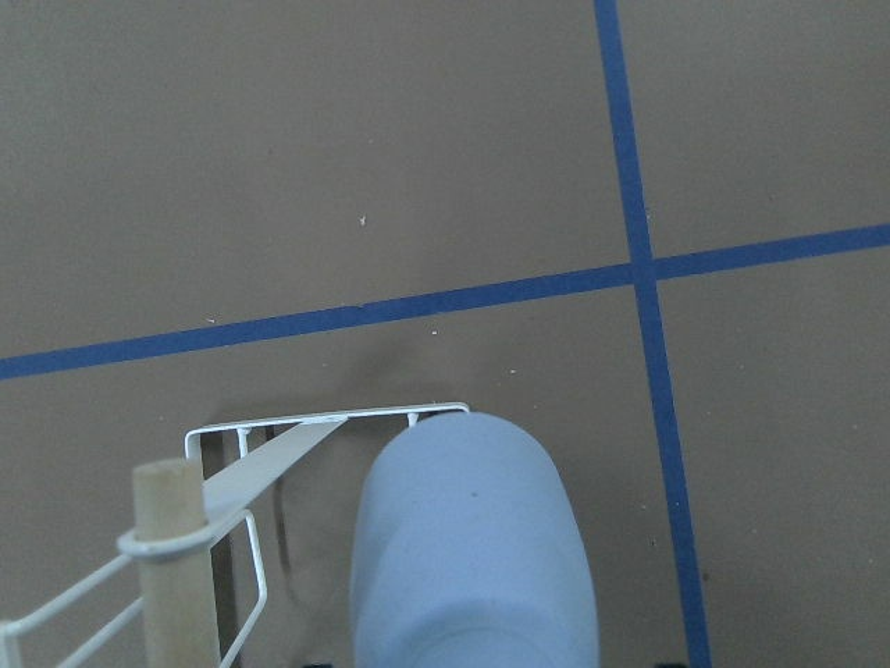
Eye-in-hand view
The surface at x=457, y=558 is 15.5 centimeters above the work surface.
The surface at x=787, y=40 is 0.0 centimeters above the work surface.
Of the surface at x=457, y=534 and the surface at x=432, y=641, the surface at x=457, y=534 is lower.
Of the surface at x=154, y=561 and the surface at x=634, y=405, the surface at x=634, y=405 is lower.
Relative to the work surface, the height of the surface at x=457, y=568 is 15.8 centimeters.
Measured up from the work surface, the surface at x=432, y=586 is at 16.0 centimeters.
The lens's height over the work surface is 31.0 centimeters.
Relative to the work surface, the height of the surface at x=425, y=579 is 15.7 centimeters.
